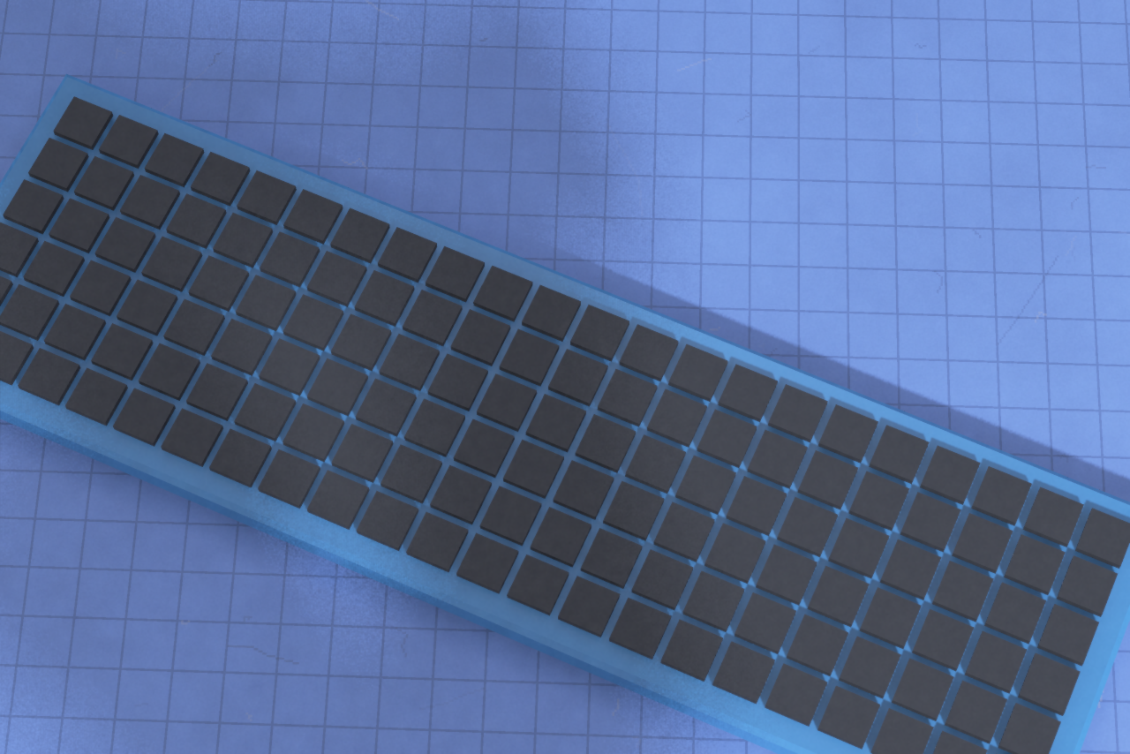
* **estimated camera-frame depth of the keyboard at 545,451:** 88.5 cm
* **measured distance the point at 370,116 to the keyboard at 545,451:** 15.9 cm
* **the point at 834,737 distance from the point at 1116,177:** 24.7 cm
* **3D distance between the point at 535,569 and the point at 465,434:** 5.6 cm
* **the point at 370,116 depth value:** 95.8 cm
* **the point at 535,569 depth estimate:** 86.8 cm
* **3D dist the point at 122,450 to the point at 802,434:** 23.8 cm
